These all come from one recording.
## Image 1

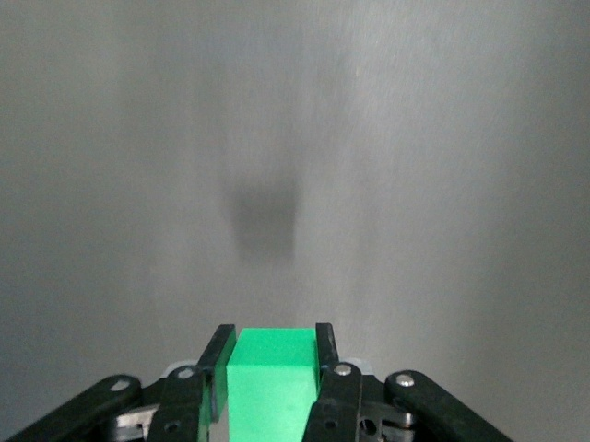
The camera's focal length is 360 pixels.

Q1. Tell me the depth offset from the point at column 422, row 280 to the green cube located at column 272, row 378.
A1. about -11.2 centimetres

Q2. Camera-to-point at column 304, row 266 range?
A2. about 24.5 centimetres

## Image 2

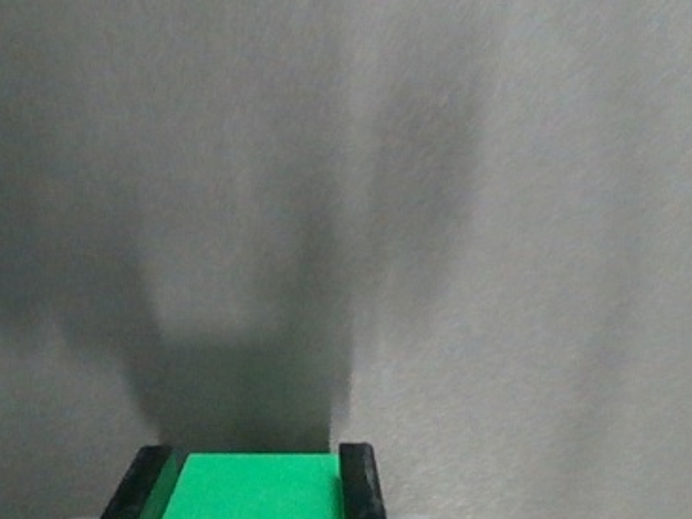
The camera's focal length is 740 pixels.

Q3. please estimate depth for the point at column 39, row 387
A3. about 17.6 centimetres

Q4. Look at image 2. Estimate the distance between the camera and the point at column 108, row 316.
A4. about 17.3 centimetres

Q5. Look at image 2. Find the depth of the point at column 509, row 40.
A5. about 16.4 centimetres

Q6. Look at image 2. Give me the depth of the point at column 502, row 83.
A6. about 16.6 centimetres

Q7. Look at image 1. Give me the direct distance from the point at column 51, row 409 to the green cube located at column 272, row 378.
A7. about 24.1 centimetres

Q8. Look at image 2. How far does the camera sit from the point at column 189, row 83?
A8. about 16.2 centimetres

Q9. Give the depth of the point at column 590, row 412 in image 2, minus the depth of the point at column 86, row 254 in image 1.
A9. -6.4 centimetres

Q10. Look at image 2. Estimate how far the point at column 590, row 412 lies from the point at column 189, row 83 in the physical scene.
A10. about 12.4 centimetres

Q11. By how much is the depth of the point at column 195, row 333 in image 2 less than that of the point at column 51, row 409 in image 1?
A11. 9.5 centimetres

